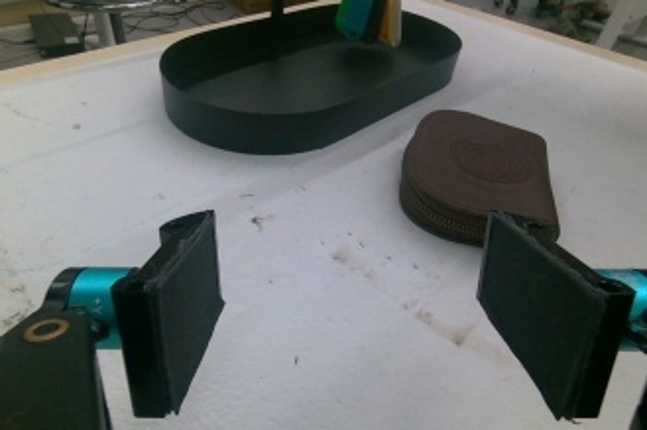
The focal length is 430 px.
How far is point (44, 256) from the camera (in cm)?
20.5
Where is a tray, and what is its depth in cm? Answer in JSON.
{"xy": [290, 118], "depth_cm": 26.8}
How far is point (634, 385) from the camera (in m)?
0.181
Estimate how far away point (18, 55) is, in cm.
179.3
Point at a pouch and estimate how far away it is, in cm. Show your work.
Pixel: (474, 165)
Edges: (402, 177), (549, 177)
Span in pixels = 549 - 402 = 147 px
True span ≈ 8.7 cm
Depth = focal length · true span / span in pixels = 430 · 8.7 / 147 = 25.4 cm
